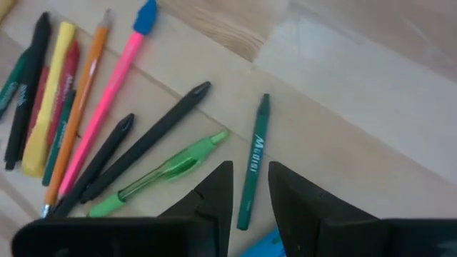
Q: Advancing 1.3 inches: do the gripper fingertips stop short of the black pen located at [191, 100]?
A: Yes.
Q: To reach the black pen located at [191, 100] in this image, which way should the green pencil located at [56, 145] go vertically?
A: up
Q: Which way along the image's horizontal axis does the green pencil located at [56, 145] need to go to meet the green pen located at [259, 136]? Reply with left or right.
A: right
Q: which direction should the gripper slide sideways so it gets closer to the black pen located at [191, 100]?
A: left
